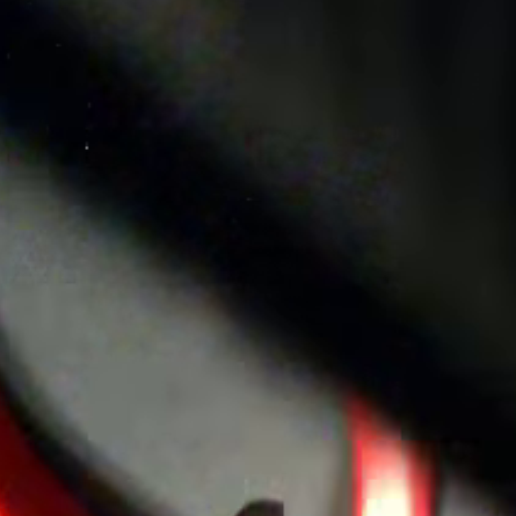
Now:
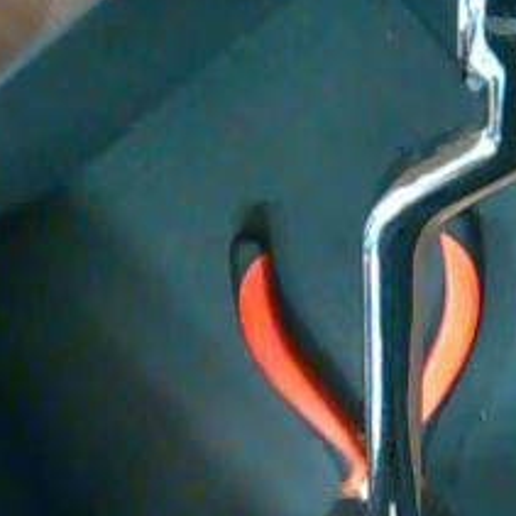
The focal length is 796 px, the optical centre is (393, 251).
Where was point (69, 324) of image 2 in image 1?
out of view
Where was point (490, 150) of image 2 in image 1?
moved
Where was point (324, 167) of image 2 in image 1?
[21, 167]
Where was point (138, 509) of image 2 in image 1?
out of view
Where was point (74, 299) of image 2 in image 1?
out of view
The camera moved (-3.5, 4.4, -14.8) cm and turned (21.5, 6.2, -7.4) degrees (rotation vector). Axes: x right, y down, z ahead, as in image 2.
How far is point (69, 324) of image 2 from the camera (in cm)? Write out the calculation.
In image 1: out of view, so can't triangulate
Depth by eye ~ 24.2 cm
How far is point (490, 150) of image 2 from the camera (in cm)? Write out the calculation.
In image 1: it moved, so can't triangulate
Depth by eye ~ 7.6 cm
